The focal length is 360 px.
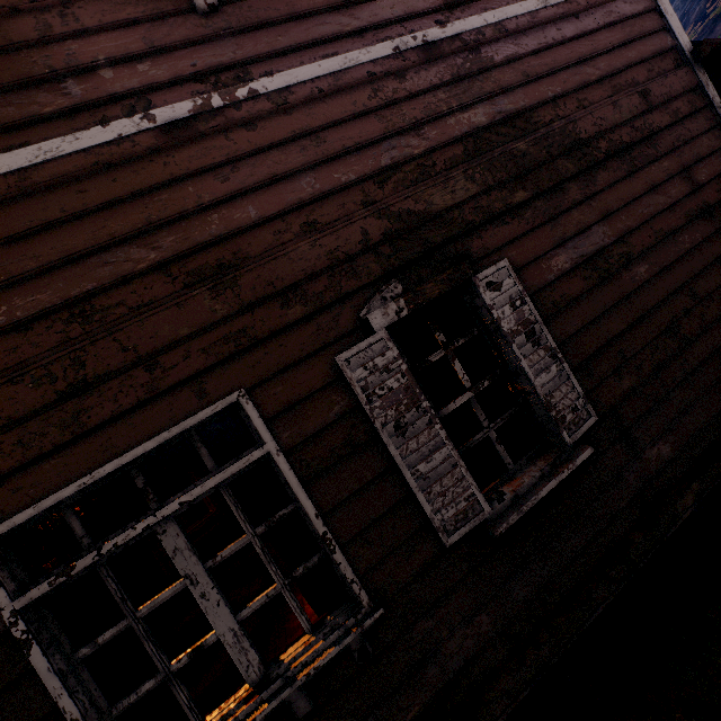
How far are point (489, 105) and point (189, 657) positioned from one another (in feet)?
13.7

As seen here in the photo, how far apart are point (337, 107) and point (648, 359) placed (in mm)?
3086

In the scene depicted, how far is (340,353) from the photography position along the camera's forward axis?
2271mm

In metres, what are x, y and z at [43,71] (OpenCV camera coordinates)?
(-1.78, -1.62, 2.02)

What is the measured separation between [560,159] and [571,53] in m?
1.07

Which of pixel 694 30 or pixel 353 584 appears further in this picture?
pixel 694 30

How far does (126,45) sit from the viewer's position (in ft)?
7.10

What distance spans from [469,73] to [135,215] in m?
2.67

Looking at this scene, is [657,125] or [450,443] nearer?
[450,443]

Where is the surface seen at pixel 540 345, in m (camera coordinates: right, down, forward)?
(1.31, -0.11, 2.62)

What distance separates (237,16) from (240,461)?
2.86 m

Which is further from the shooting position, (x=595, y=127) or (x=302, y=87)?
(x=595, y=127)

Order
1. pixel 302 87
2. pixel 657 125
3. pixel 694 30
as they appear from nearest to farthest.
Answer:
pixel 302 87
pixel 657 125
pixel 694 30

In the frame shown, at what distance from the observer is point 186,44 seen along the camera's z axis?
7.43ft

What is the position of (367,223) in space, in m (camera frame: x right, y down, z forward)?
(0.05, -0.92, 2.42)

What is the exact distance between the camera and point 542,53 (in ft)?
10.1

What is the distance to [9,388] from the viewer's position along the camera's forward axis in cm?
179

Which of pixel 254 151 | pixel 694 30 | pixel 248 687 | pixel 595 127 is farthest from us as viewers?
pixel 694 30

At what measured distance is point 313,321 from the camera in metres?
2.26

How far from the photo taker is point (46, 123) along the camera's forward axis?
79.0 inches

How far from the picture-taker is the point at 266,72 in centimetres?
238

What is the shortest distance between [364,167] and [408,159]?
346 mm

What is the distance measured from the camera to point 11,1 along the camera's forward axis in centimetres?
203
